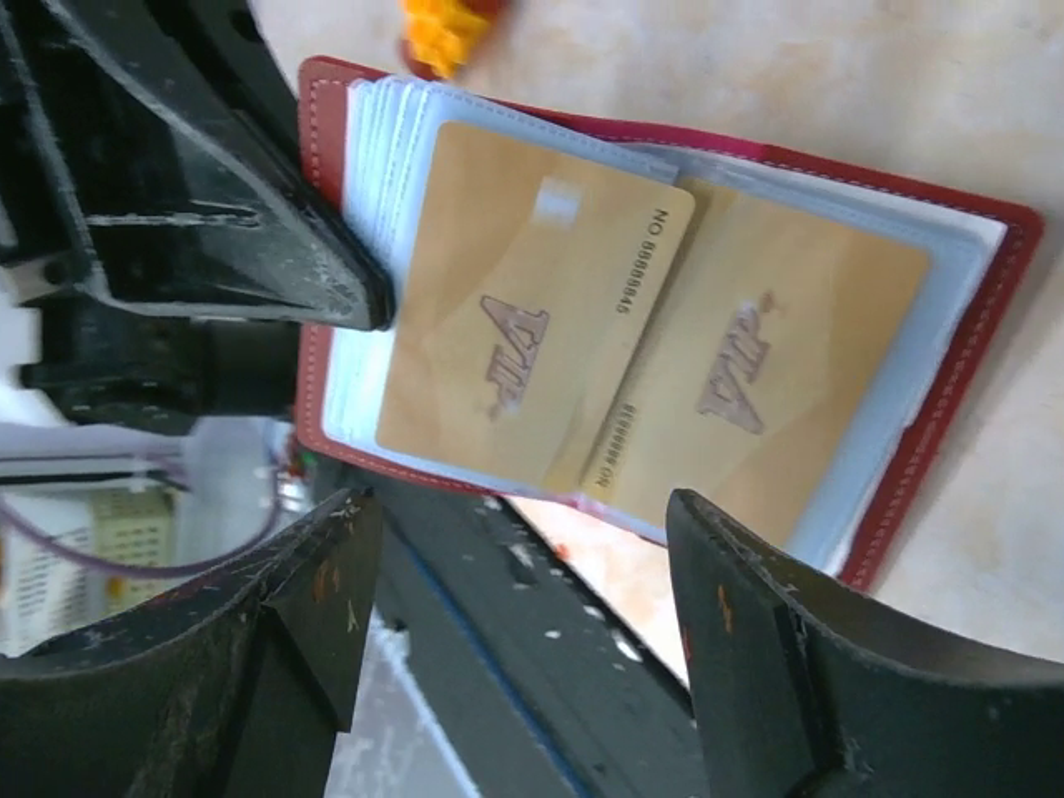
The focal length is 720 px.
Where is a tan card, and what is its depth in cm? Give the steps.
Location: (549, 231)
Edge pixels: (407, 281), (635, 343)
Size in the image = sqrt((635 - 407)^2 + (343 - 281)^2) = 236 px
Physical size ≈ 5.3 cm
Depth = focal length * physical size / size in the image = 720 * 5.3 / 236 = 16.2 cm
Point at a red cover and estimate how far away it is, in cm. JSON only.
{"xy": [323, 75], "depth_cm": 14.6}
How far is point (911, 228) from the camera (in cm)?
14.4
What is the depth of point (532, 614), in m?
0.288
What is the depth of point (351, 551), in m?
0.123
